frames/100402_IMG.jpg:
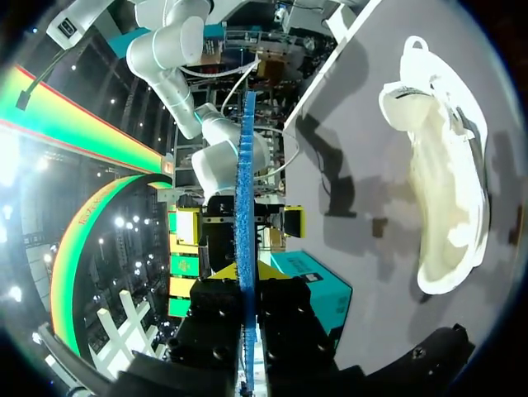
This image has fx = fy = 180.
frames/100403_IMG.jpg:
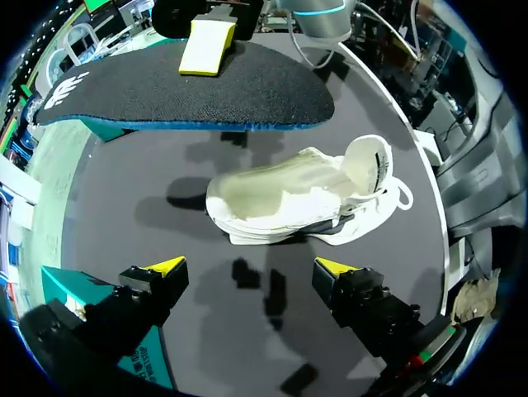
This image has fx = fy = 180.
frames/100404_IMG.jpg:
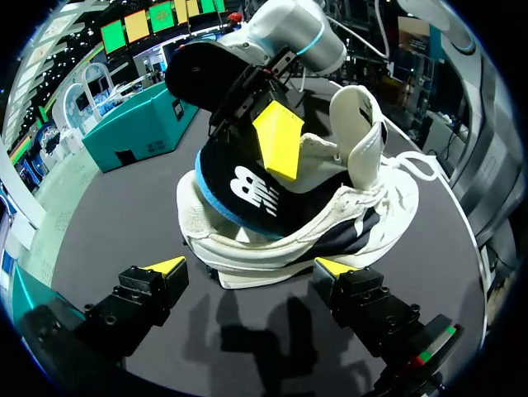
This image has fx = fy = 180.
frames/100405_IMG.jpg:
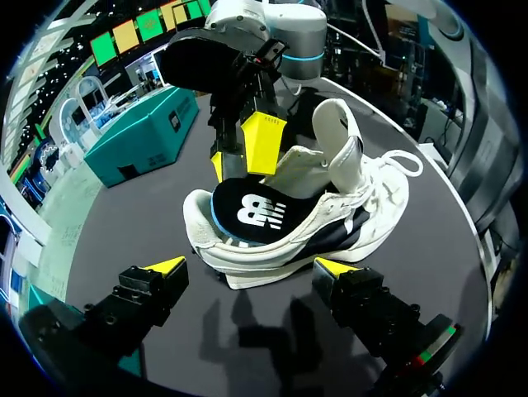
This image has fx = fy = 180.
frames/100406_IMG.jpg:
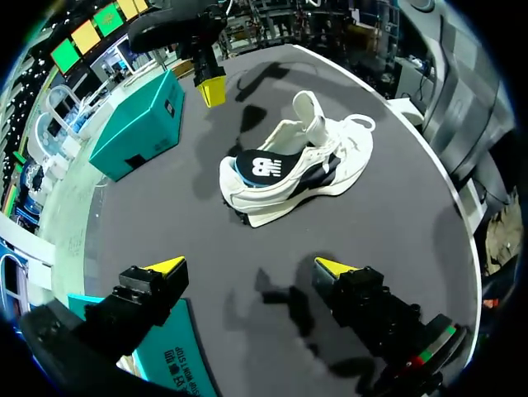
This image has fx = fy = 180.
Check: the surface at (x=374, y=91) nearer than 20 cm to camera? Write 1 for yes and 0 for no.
0
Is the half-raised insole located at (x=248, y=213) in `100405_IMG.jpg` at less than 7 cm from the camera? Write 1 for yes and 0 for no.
0
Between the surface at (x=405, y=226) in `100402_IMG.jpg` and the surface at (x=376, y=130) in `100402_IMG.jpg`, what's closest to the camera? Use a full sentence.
Of the surface at (x=405, y=226) in `100402_IMG.jpg` and the surface at (x=376, y=130) in `100402_IMG.jpg`, the shallower in depth is the surface at (x=405, y=226) in `100402_IMG.jpg`.
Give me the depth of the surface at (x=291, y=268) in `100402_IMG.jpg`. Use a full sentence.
The z-distance from the camera to the surface at (x=291, y=268) in `100402_IMG.jpg` is 50.8 cm.
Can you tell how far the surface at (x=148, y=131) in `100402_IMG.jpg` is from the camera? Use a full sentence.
The range from the camera to the surface at (x=148, y=131) in `100402_IMG.jpg` is 505.6 cm.
